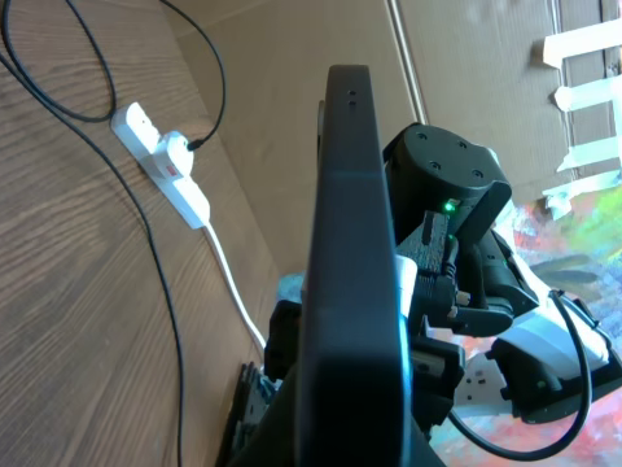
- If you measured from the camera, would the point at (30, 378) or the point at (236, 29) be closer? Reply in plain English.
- Measured from the camera, the closer of the point at (30, 378) and the point at (236, 29) is the point at (30, 378).
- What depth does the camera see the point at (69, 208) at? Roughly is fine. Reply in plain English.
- From the viewpoint of this photo, the point at (69, 208) is 42 centimeters away.
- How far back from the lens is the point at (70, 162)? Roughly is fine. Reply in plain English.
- The camera sees the point at (70, 162) at a depth of 44 centimeters.
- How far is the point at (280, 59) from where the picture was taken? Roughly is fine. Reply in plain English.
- The camera is separated from the point at (280, 59) by 89 centimeters.
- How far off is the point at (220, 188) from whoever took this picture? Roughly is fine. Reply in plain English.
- From the lens, the point at (220, 188) is about 86 centimeters away.
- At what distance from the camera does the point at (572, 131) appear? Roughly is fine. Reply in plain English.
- Measured from the camera, the point at (572, 131) is 93 centimeters away.
